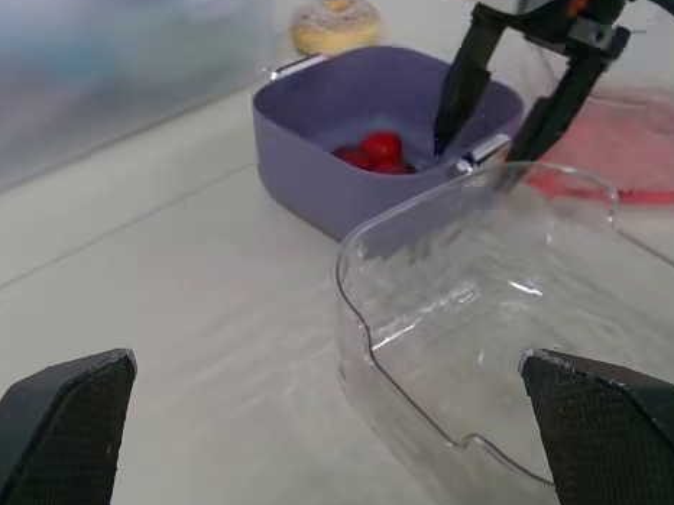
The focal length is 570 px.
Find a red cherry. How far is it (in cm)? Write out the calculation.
Location: (384, 145)
Endpoints: (360, 146), (402, 146)
Span in pixels = 402 - 360 = 42 px
Actual span: about 2.8 cm
Depth = focal length * actual span / span in pixels = 570 * 2.8 / 42 = 38.0 cm
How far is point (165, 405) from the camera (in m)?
0.276
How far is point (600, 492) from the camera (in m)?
0.078
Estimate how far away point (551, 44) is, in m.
0.289
